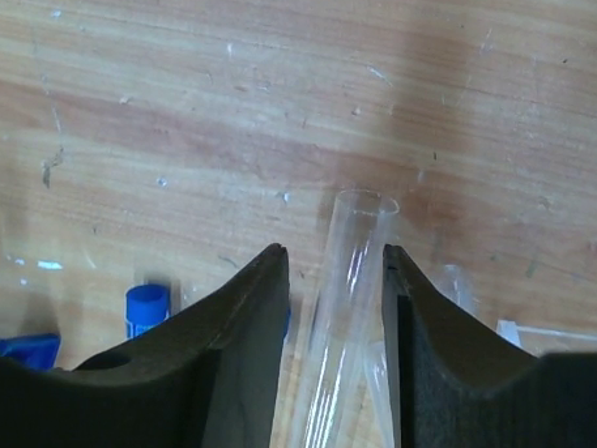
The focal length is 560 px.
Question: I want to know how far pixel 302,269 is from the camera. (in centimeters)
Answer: 17.8 cm

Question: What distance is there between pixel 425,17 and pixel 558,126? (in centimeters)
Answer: 4.6 cm

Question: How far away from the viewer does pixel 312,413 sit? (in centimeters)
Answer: 19.7 cm

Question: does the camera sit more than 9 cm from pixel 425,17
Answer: Yep

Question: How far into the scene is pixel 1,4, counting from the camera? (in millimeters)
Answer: 168 mm

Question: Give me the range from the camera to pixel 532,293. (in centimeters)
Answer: 16.2 cm

